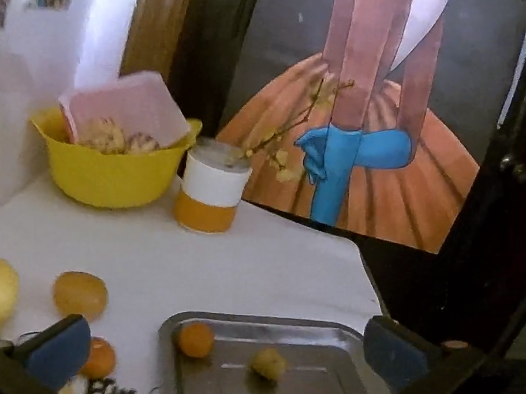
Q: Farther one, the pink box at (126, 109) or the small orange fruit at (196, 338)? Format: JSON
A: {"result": "pink box"}
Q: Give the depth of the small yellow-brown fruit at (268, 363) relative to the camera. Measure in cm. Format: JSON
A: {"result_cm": 34.3}
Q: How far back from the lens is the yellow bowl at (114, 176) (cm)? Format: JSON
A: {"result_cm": 47.6}
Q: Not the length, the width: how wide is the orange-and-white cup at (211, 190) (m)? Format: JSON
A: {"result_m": 0.076}
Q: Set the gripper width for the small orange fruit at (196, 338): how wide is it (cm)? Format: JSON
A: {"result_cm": 3.1}
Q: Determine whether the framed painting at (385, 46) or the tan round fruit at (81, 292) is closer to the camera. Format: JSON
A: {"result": "tan round fruit"}
